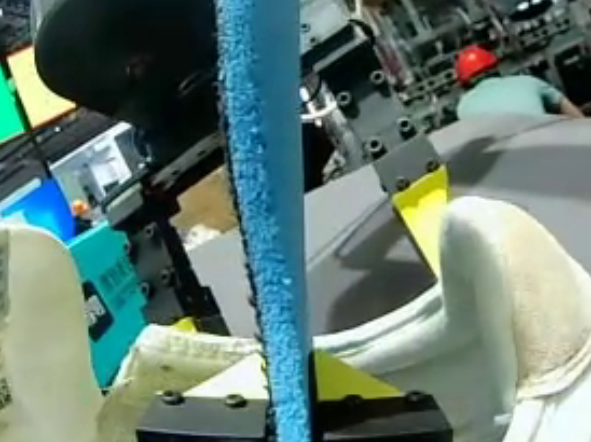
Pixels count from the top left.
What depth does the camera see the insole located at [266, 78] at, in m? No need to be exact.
0.06 meters
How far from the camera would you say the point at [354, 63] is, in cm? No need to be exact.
16 centimeters
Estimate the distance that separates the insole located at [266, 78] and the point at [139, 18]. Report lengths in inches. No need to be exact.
4 inches
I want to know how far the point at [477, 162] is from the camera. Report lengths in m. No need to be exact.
0.55 meters
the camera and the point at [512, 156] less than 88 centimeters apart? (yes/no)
yes
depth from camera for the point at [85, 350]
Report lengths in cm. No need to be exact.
13 centimeters
